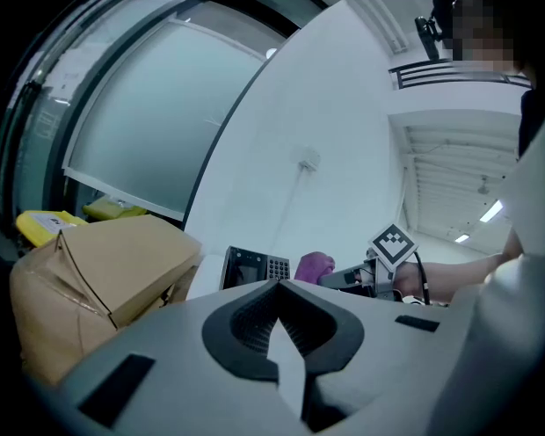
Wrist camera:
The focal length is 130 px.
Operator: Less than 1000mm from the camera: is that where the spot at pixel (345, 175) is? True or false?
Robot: True.
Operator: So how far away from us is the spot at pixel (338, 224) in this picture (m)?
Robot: 0.78m.
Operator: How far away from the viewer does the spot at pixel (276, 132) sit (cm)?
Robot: 46cm.
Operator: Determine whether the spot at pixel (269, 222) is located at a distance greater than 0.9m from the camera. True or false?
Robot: False.
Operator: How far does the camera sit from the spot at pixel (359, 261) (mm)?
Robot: 1074mm.
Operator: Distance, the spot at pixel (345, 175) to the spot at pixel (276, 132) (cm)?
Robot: 49cm.
